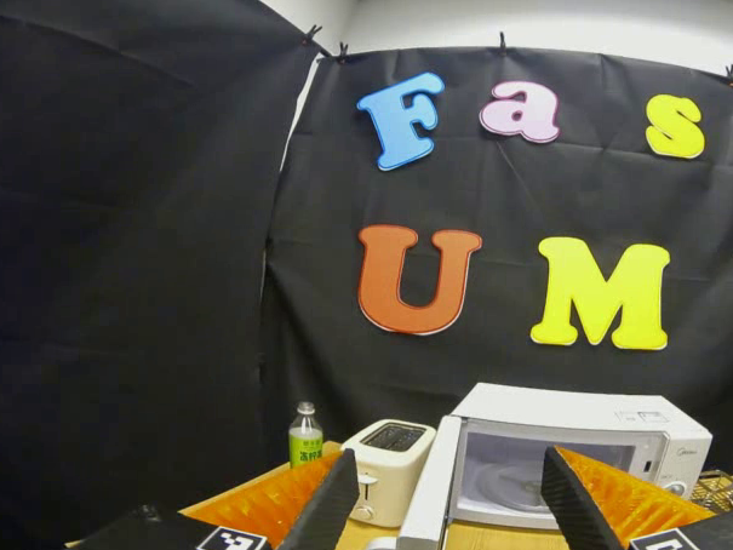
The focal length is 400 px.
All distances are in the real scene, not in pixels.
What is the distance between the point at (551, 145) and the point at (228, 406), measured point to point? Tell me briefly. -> Roughly 44 inches.
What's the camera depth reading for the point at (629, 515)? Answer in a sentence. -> That's 3 inches.
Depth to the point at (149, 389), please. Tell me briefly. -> 30 inches or so.
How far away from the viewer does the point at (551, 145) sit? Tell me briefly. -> 34 inches or so.
